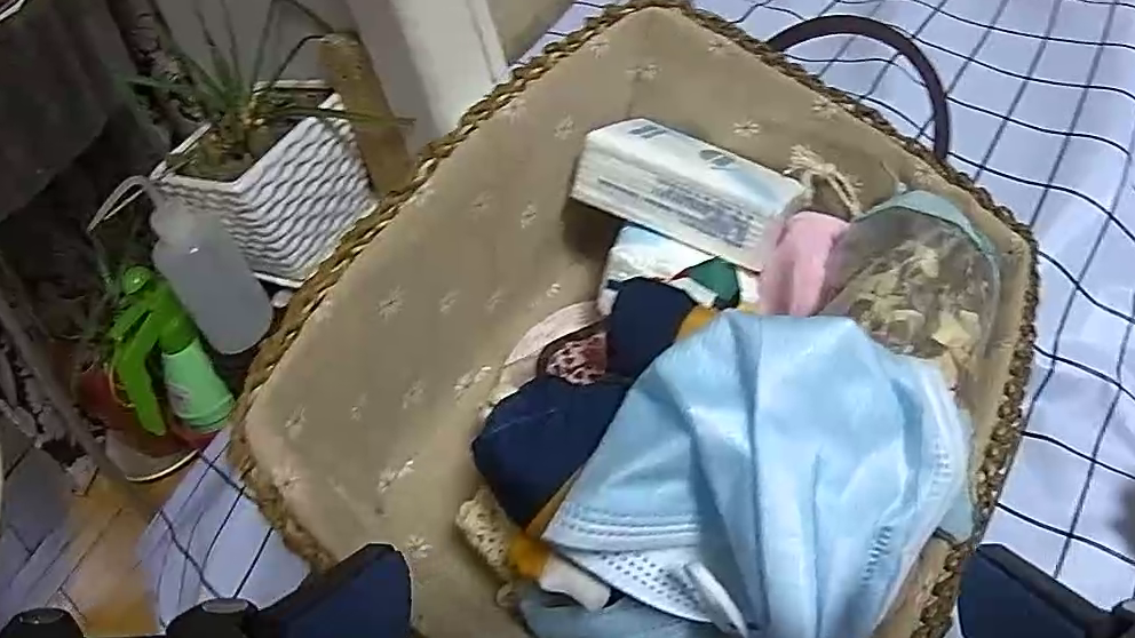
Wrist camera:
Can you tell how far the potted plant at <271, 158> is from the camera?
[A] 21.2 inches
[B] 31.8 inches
A

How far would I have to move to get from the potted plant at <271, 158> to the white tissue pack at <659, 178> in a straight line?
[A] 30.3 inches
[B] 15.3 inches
B

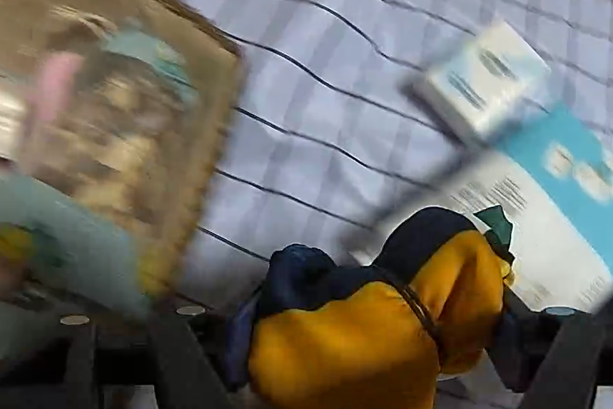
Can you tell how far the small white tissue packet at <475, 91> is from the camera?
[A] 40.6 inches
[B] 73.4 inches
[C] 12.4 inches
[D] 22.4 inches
C

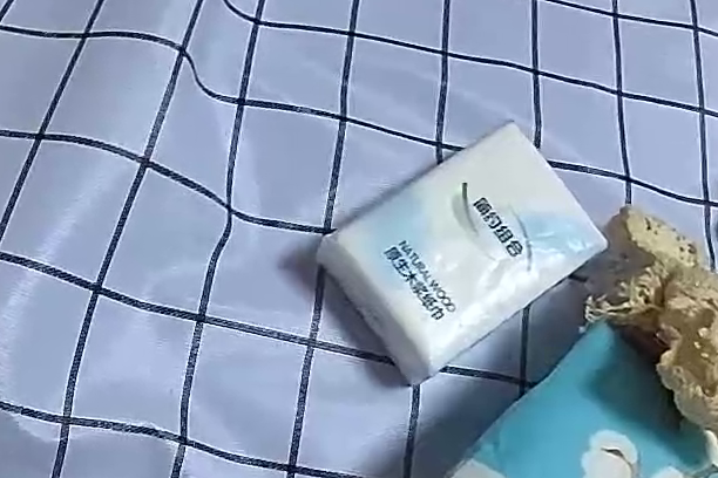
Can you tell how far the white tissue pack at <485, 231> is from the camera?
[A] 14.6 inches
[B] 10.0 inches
B

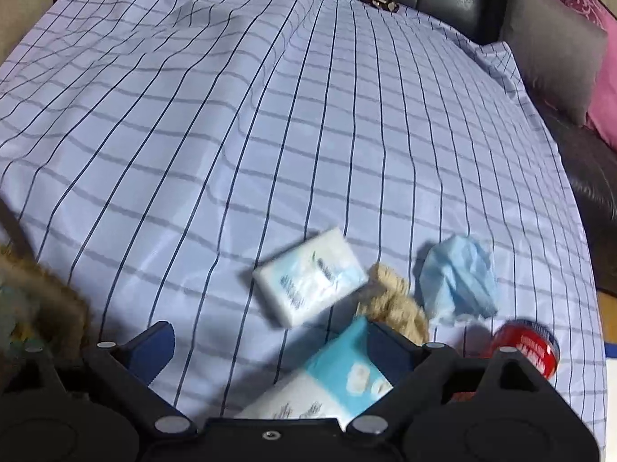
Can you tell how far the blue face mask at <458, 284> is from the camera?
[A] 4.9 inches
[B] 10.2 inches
B

